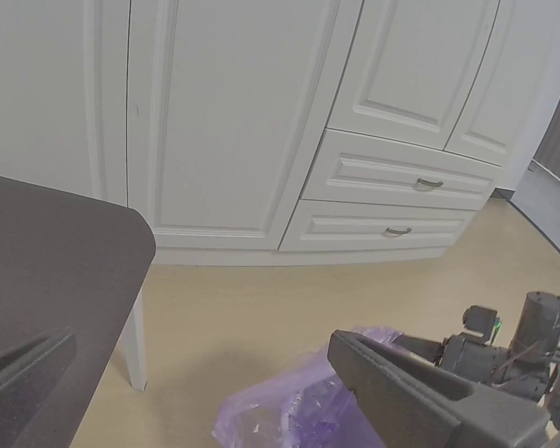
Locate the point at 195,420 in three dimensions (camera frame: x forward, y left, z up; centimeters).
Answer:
(47.3, 14.0, -38.9)

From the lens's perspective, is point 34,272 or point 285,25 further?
point 285,25

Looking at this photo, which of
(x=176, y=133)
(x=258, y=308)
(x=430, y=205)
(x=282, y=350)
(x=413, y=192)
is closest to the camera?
(x=176, y=133)

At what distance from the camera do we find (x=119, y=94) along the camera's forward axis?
0.396 meters

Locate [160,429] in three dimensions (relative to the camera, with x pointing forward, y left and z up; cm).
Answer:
(43.2, 19.7, -39.8)

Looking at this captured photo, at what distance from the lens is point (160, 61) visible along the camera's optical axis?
0.388 meters

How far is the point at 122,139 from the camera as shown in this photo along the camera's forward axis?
17.76 inches

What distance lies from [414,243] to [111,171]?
3.248 ft

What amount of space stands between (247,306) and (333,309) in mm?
251

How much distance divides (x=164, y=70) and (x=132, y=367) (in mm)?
510

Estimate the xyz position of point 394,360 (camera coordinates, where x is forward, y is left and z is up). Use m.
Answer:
(0.078, -0.034, -0.039)

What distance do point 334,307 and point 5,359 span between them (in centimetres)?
82.2

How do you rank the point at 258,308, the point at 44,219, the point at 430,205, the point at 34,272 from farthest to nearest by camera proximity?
1. the point at 430,205
2. the point at 258,308
3. the point at 44,219
4. the point at 34,272

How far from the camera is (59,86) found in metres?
0.343

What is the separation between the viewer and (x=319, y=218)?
76.1cm

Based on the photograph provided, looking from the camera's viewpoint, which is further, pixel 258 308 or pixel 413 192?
pixel 413 192

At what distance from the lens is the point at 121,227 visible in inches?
8.59

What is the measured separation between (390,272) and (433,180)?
36.3 cm

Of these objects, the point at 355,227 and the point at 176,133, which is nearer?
the point at 176,133

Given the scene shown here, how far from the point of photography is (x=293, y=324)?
2.380 ft

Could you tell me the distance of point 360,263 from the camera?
0.993 meters

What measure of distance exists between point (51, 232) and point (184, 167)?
381 mm

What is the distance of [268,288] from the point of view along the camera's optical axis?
31.11 inches
